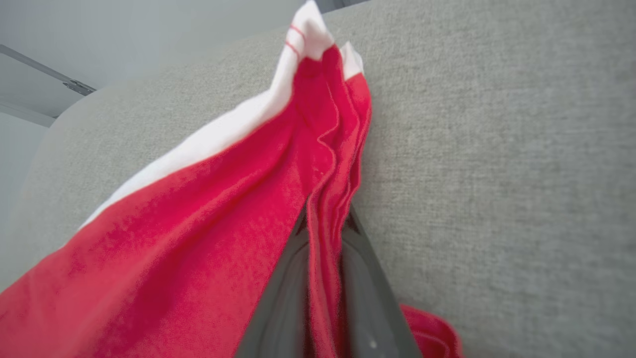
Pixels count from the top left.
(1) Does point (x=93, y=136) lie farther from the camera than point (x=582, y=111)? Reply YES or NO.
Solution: YES
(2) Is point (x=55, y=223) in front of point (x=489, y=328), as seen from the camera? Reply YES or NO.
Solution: NO
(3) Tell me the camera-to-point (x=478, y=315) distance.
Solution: Roughly 7.7 cm.
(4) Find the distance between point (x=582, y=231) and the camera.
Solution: The depth is 7.1 cm.
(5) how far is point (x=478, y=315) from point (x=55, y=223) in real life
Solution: I'd say 33.9 cm.
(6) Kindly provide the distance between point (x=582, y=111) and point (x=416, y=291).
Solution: Just about 8.5 cm.
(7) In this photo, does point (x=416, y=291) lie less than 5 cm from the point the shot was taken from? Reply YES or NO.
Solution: NO
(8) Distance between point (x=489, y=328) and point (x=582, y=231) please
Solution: I'd say 4.1 cm.
